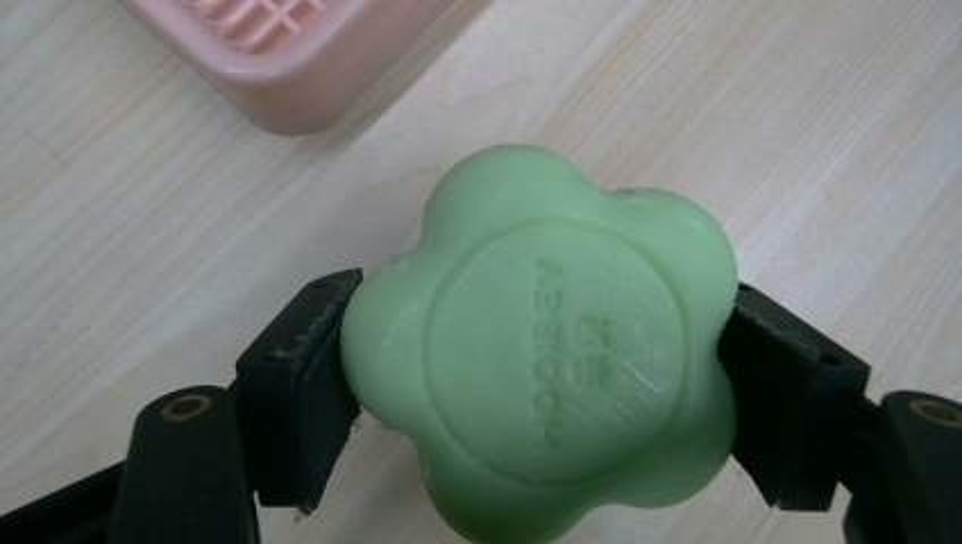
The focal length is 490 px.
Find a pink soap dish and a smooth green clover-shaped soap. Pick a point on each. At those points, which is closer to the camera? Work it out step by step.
Pink soap dish: pixel (291, 55), depth: about 12.4 cm
Smooth green clover-shaped soap: pixel (529, 336), depth: about 7.2 cm
Comparison: 7.2 < 12.4
Closer: smooth green clover-shaped soap
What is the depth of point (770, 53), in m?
0.169
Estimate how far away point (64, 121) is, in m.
0.150
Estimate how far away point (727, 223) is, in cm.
16.2
